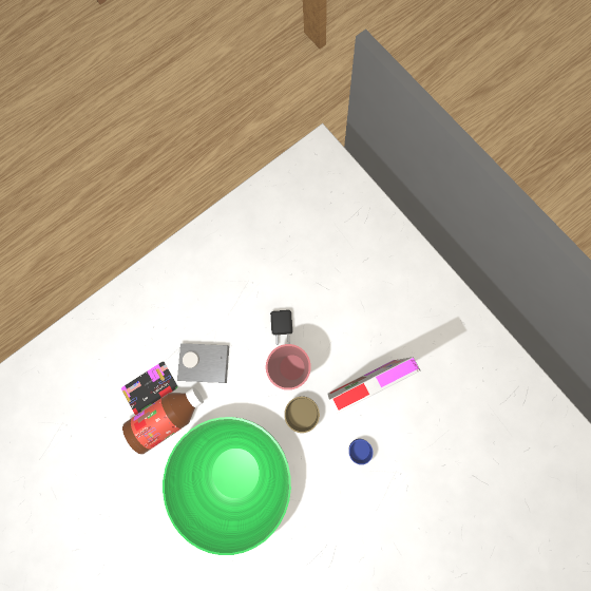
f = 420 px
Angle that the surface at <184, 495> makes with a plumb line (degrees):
33 degrees
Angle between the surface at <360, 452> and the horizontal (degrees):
1 degree
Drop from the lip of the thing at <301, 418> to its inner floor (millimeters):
27 millimeters
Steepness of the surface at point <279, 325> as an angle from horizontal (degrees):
0 degrees
